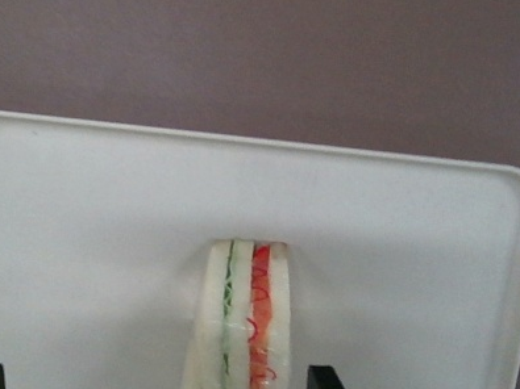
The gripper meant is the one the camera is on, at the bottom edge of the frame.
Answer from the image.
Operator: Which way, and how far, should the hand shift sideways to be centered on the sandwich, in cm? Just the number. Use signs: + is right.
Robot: 3.3
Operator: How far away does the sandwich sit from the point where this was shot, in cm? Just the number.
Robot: 26.5
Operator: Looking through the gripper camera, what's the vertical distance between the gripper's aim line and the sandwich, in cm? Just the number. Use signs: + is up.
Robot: -5.0
